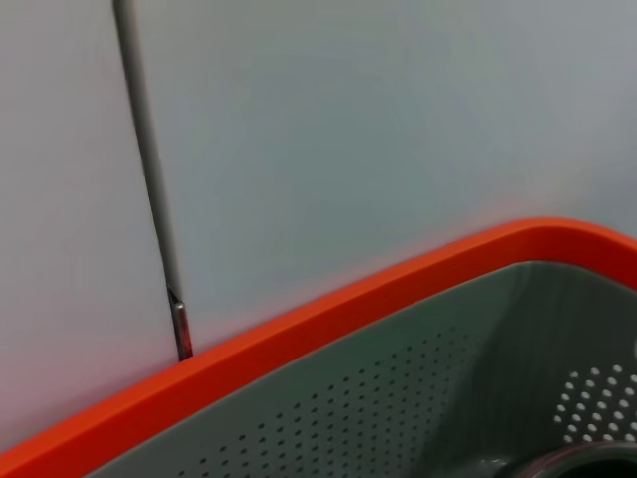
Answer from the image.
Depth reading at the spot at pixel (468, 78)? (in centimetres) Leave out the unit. 25.5
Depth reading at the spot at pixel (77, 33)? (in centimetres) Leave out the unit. 17.8
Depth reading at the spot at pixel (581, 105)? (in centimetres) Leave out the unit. 30.6
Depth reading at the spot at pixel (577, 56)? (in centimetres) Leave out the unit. 28.4
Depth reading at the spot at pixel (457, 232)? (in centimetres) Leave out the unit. 31.1
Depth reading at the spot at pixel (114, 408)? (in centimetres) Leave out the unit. 23.1
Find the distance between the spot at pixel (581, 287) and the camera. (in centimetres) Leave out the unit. 33.4
